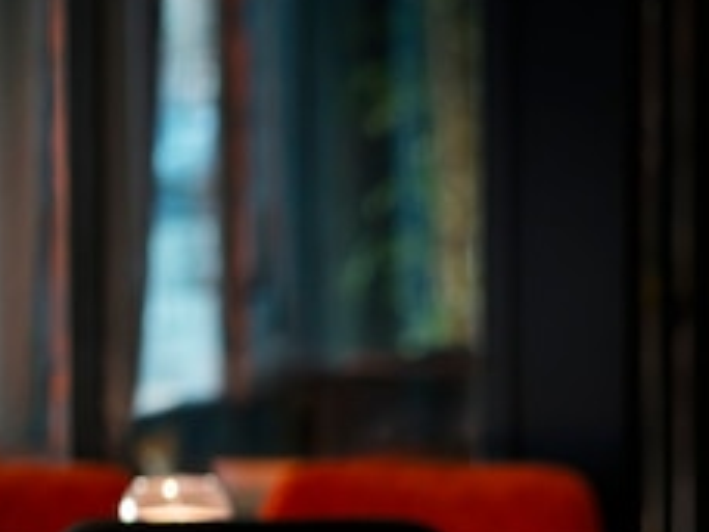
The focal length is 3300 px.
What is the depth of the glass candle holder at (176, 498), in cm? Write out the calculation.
Endpoints: (119, 501), (233, 501)
Real size ≈ 16.0 cm
Apparent size = 233 - 119 = 114 px
Depth = focal length * real size / apparent size = 3300 * 16.0 / 114 = 463.2 cm
